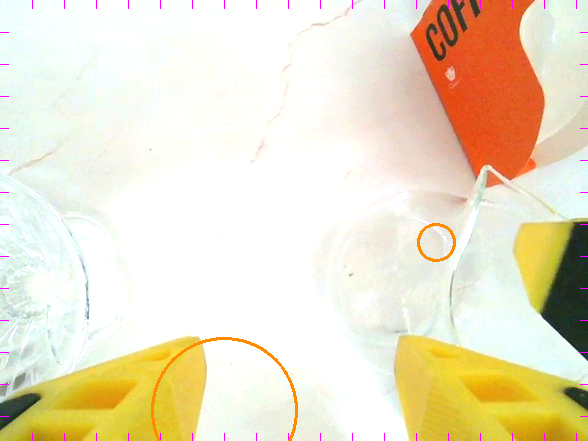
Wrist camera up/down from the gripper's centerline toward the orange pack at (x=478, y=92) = up
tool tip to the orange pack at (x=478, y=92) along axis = 6.4 inches
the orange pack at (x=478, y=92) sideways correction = right: 4.3 inches
